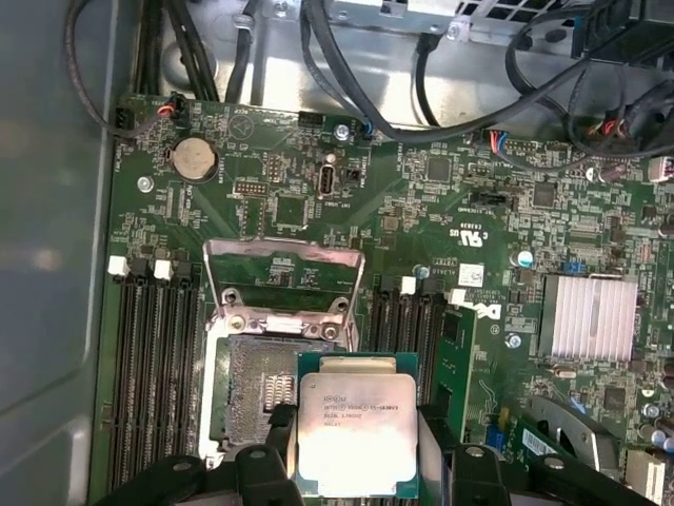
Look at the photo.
The distance from the camera to the cpu cover at (282, 277) is 21.2 centimeters.
Comparing the spot at pixel (262, 455) and the spot at pixel (333, 112), the more distant object is the spot at pixel (333, 112).
The camera is separated from the spot at pixel (135, 371) by 20.6 centimeters.
